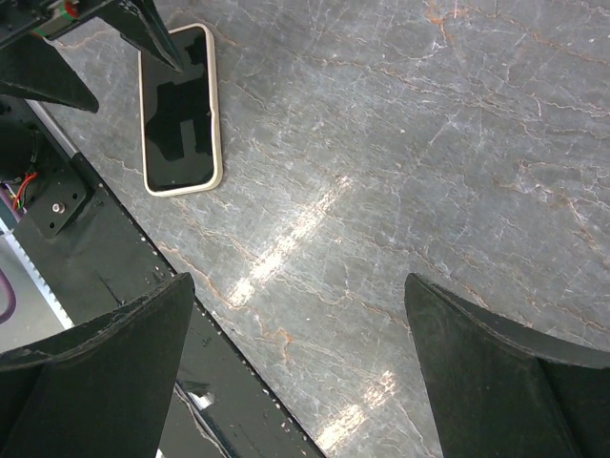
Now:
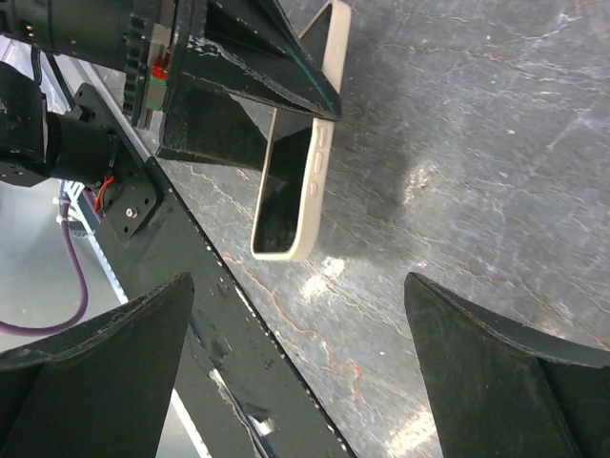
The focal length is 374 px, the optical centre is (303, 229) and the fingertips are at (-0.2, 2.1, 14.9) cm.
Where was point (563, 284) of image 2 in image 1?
[443, 249]
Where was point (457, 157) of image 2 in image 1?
[363, 151]
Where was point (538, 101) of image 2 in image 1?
[421, 107]
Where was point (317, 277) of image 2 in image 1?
[249, 258]
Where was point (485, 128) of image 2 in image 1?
[383, 128]
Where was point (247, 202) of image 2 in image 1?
[181, 194]
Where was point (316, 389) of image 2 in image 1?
[252, 359]
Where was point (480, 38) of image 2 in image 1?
[377, 56]
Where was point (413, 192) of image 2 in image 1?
[329, 180]
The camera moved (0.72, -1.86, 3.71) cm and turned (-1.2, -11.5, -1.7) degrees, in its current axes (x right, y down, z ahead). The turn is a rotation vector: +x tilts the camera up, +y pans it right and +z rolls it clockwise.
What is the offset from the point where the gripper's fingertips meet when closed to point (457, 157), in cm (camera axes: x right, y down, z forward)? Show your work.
Same point in image 1: (363, 151)
Lens distortion: small
Corrected for the turn = (363, 151) rotated by (1.2, 11.5, 1.7) degrees = (447, 141)
Disparity in y = 141 − 157 = -16 px
Pixels from centre = 141 − 229 = -88 px
Depth = (focal length × move down − pixels from centre × move ahead) ÷ disparity = (374 × (-1.86) − (-88) × 3.71) ÷ (-16) = (-695.64 − (-326.48)) ÷ (-16) = -369.16 ÷ (-16) = 23.1 cm
Right of the camera = (x − centre x) × depth ÷ focal length = (457 − 303) × 23.1 ÷ 374 = 9.5 cm
Down from the camera = (y − centre y) × depth ÷ focal length = (157 − 229) × 23.1 ÷ 374 = -4.4 cm
Offset = (right, down, depth) − fingertips = (9.5, -4.4, 23.1) − (-0.2, 2.1, 14.9) = (9.7, -6.5, 8.2) cm
Between the fingers? no
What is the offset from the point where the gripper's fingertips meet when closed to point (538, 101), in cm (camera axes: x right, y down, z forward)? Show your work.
Same point in image 1: (421, 107)
Lens distortion: small, but the parallax is too slight for a reliable depth
Depth by eye ≈ 21.7 cm
Right of the camera ≈ 13.9 cm
Down from the camera ≈ -7.5 cm
Offset = (right, down, depth) − fingertips = (13.9, -7.5, 21.7) − (-0.2, 2.1, 14.9) = (14.1, -9.6, 6.8) cm
Between the fingers? no
